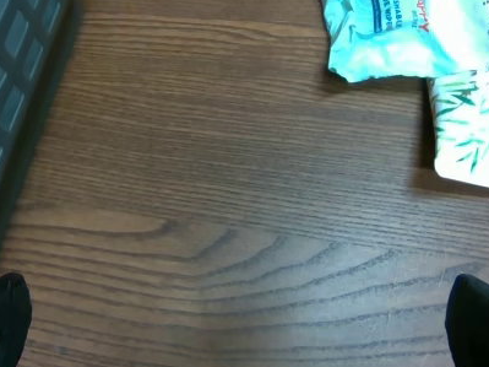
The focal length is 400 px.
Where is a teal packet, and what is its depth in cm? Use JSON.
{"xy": [384, 44], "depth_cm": 25.1}
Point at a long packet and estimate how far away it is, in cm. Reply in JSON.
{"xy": [488, 156], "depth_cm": 22.5}
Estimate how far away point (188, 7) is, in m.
0.319
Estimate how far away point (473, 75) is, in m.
0.236
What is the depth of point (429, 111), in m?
0.263
